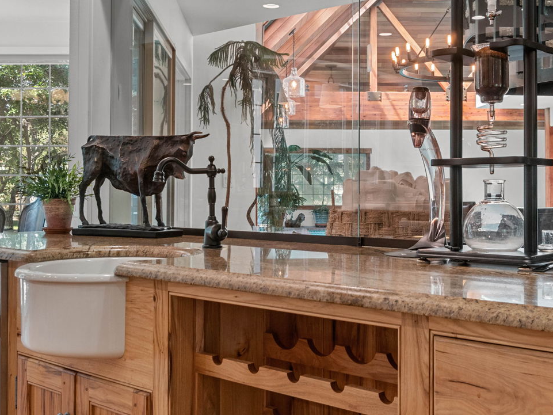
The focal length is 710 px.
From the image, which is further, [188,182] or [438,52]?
[188,182]

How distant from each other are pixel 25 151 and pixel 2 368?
5.25 metres

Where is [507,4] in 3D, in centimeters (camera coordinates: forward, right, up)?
(206, 67, 59)

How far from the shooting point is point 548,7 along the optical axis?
181 cm

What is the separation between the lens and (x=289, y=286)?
52.1 inches

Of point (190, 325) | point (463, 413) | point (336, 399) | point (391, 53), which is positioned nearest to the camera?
point (463, 413)

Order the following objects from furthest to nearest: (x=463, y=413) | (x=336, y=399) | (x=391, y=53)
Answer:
(x=391, y=53) → (x=336, y=399) → (x=463, y=413)

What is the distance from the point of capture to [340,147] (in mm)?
2174

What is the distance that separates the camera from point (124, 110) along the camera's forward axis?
9.58ft

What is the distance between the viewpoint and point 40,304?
1.72m

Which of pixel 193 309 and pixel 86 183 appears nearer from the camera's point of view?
pixel 193 309

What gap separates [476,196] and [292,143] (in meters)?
0.67

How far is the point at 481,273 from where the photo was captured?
4.63 feet

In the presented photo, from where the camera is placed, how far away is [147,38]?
9.22 ft

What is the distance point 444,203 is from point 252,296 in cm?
67

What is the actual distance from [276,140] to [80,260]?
2.40 feet

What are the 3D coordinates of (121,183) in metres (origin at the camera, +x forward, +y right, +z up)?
(2.53, -0.55, 0.08)

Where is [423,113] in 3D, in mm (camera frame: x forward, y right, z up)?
(1820, 379, 241)

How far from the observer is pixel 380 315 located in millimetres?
1223

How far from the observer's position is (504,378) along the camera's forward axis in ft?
3.44

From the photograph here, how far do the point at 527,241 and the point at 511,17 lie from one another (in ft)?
2.91

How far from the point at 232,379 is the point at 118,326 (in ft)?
1.07
